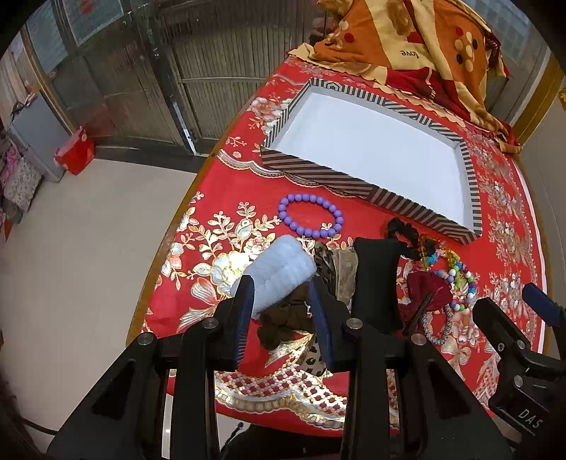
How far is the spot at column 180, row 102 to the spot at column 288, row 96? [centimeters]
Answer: 96.3 cm
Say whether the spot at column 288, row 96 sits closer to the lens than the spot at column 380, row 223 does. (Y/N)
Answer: N
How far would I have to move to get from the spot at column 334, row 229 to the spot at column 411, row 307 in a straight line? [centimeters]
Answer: 12.8 cm
